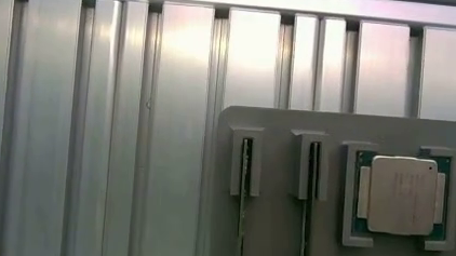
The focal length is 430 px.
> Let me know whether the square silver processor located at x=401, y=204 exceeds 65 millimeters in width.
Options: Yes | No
No
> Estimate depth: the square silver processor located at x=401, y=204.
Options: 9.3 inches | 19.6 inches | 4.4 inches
9.3 inches
